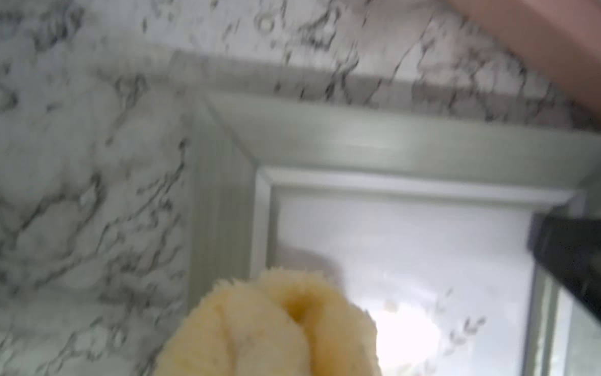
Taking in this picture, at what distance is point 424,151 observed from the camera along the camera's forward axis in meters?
0.11

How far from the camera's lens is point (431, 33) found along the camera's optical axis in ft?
0.38

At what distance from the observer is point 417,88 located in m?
0.12

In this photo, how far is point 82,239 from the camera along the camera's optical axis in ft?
0.34

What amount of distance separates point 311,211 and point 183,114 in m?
0.05

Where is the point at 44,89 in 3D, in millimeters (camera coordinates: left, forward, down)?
(75, 96, -27)

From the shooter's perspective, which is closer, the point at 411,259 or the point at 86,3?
the point at 86,3

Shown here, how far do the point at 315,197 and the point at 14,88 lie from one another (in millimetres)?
94

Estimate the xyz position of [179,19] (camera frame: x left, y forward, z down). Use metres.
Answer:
(0.037, 0.101, -0.048)

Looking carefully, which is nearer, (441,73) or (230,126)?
(230,126)

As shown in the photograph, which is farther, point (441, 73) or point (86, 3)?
point (441, 73)

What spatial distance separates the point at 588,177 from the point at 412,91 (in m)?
0.07

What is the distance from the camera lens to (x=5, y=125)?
9.5 centimetres

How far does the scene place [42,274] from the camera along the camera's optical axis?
0.10m

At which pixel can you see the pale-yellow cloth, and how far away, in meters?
(269,375), 0.064 meters

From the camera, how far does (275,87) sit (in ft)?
0.36

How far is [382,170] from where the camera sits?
0.11 metres

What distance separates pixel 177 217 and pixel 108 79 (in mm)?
44
